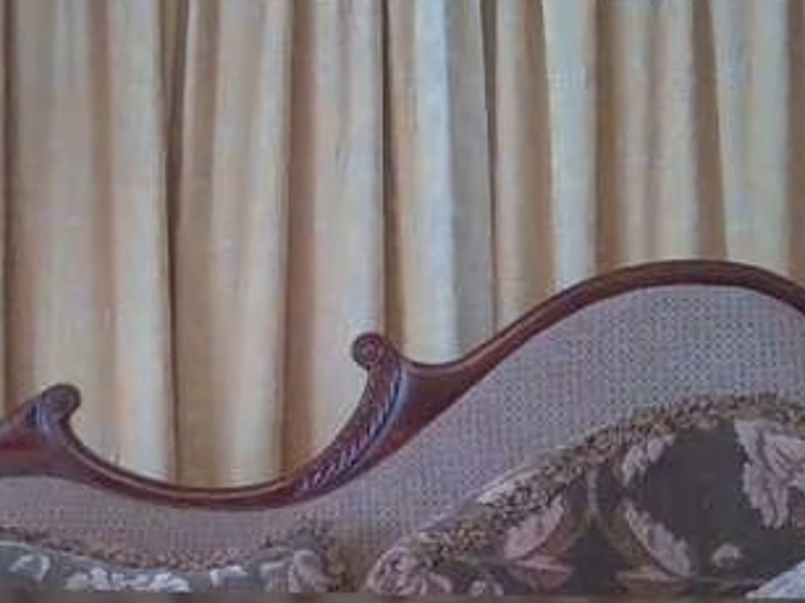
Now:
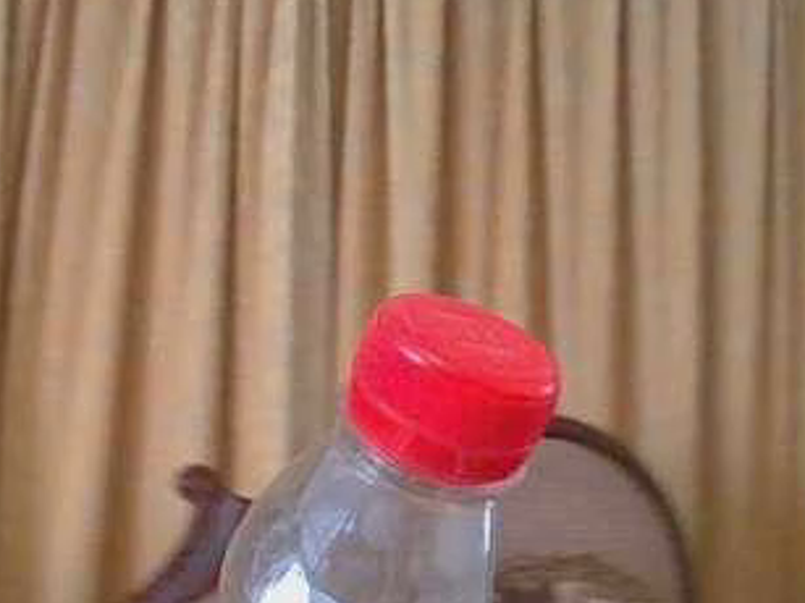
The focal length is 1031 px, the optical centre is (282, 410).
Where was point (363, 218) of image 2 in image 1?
[519, 85]
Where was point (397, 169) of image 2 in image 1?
[552, 30]
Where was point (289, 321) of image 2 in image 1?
[450, 194]
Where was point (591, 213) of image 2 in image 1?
[761, 57]
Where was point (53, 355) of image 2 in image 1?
[223, 245]
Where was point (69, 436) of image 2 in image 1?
[243, 321]
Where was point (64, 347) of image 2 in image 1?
[232, 236]
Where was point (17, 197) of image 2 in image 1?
[178, 95]
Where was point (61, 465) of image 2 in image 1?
[237, 349]
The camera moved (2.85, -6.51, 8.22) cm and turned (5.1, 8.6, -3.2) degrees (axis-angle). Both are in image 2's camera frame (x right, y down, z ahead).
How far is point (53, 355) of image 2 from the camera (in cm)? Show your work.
Same point in image 1: (223, 245)
Lens distortion: small
With the camera's turn undone = (223, 245) rotated by (-5.1, -8.6, 3.2) degrees = (74, 328)
Shift in y = 328 − 355 = -27 px
Pixels from centre = 328 − 410 = -82 px
Depth = (focal length × move down − pixels from centre × move ahead) ÷ shift = (1031 × (-6.51) − (-82) × 8.22) ÷ (-27) = (-6711.81 − (-674.04)) ÷ (-27) = -6037.77 ÷ (-27) = 223.6 cm
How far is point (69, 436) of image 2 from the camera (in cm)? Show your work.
Same point in image 1: (243, 321)
Lens distortion: small
With the camera's turn undone = (243, 321) rotated by (-5.1, -8.6, 3.2) degrees = (89, 406)
Shift in y = 406 − 436 = -30 px
Pixels from centre = 406 − 410 = -4 px
Depth = (focal length × move down − pixels from centre × move ahead) ÷ shift = (1031 × (-6.51) − (-4) × 8.22) ÷ (-30) = (-6711.81 − (-32.88)) ÷ (-30) = -6678.93 ÷ (-30) = 222.6 cm
